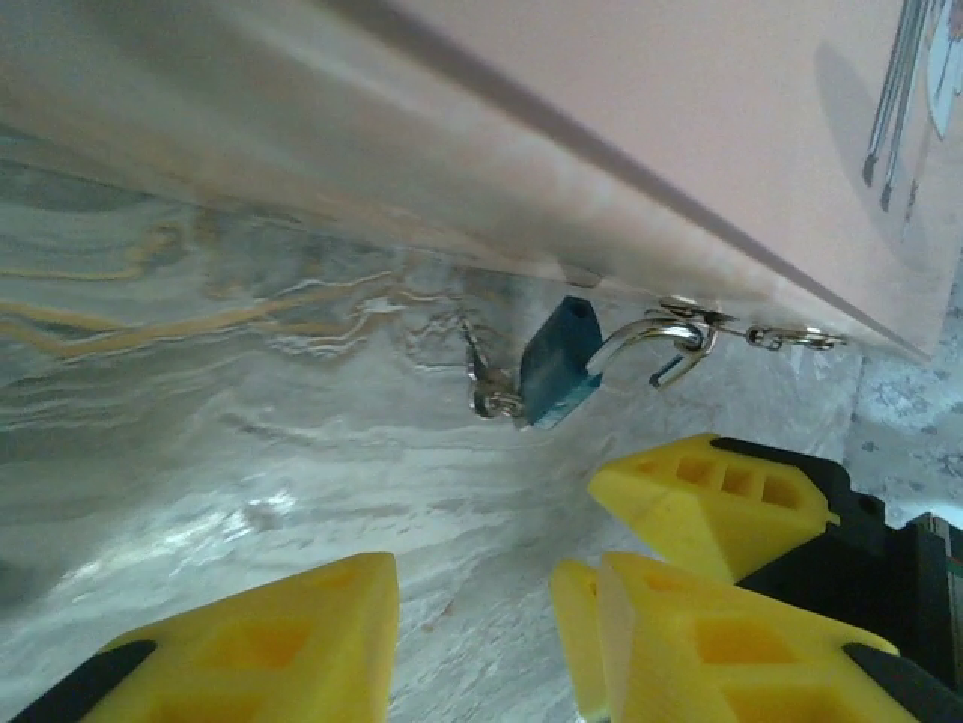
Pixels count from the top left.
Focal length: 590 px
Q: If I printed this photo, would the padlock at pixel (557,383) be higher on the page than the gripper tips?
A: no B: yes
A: B
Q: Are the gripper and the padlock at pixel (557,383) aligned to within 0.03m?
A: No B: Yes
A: B
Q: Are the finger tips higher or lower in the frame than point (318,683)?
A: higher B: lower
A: A
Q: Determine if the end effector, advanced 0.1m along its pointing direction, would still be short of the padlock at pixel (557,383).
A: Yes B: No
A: B
